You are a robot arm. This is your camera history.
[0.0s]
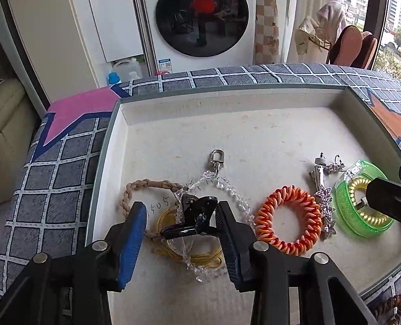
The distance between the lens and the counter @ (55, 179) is 18 cm.
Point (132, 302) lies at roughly 11 cm from the camera.
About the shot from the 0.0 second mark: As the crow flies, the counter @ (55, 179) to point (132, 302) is 15 cm.
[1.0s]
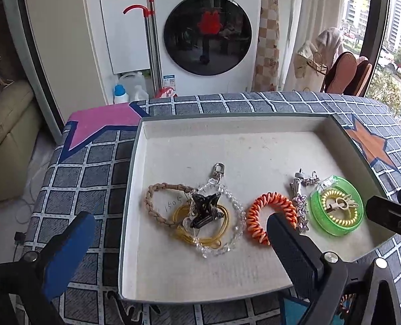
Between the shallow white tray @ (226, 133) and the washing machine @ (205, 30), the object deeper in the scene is the washing machine.
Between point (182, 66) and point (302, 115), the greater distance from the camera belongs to point (182, 66).
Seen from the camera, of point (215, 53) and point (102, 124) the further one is point (215, 53).
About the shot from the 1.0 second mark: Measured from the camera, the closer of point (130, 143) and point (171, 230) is point (171, 230).
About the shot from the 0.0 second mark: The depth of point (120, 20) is 79 cm.
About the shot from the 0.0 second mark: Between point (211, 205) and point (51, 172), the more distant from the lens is point (51, 172).
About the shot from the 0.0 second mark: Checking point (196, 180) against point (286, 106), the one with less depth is point (196, 180).
